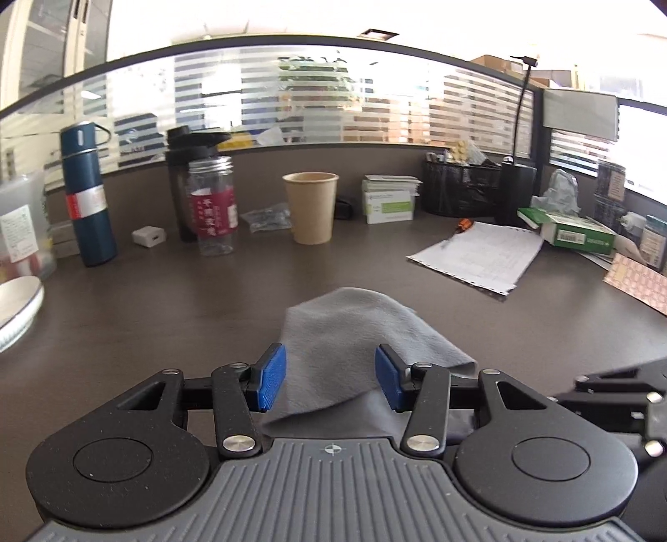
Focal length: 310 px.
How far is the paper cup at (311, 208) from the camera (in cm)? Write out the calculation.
Actual size ≈ 6.2 cm
Edges: (289, 208), (334, 208)
Size in the image = 334 - 289 = 45 px
Distance = focal length * actual size / size in the image = 310 * 6.2 / 45 = 42.7 cm
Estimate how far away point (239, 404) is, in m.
0.075
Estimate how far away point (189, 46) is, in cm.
39.4
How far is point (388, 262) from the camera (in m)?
0.385
